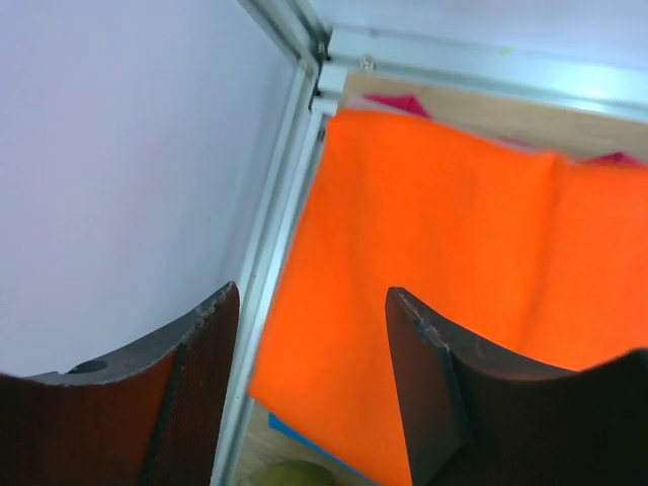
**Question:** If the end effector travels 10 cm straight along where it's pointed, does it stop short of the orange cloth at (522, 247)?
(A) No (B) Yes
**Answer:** A

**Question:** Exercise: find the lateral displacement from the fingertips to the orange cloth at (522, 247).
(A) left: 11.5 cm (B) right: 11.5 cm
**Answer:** B

